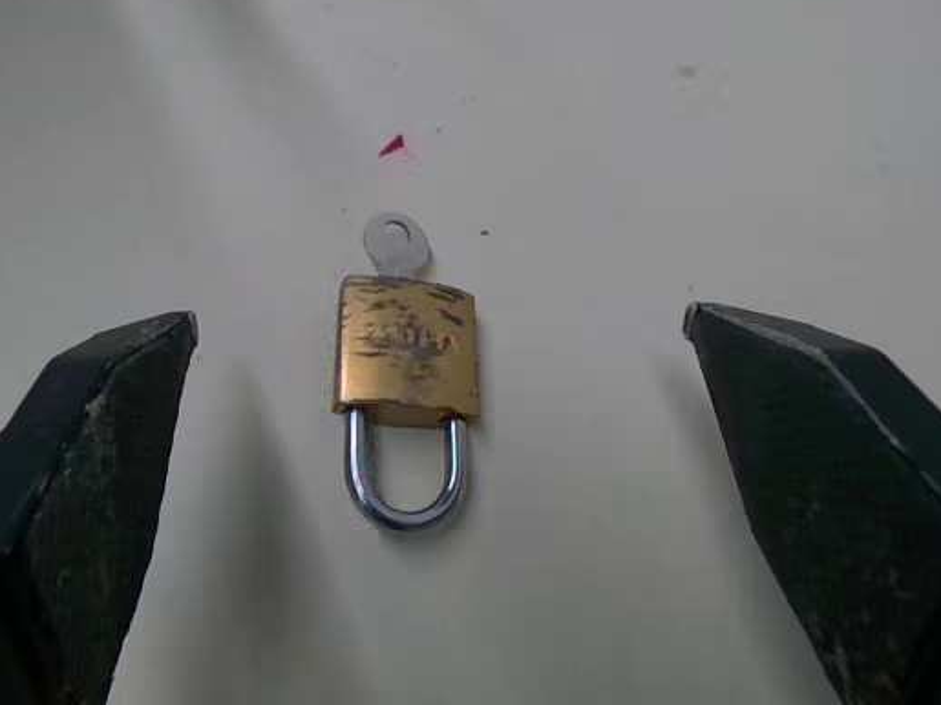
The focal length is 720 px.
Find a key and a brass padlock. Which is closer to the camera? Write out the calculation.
Key: at (393, 242), depth: about 14.7 cm
Brass padlock: at (408, 349), depth: about 12.7 cm
Compare the depths: 12.7 < 14.7
Closer to the camera: brass padlock
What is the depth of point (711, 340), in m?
0.10
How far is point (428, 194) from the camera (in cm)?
15.4
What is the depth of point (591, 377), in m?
0.13
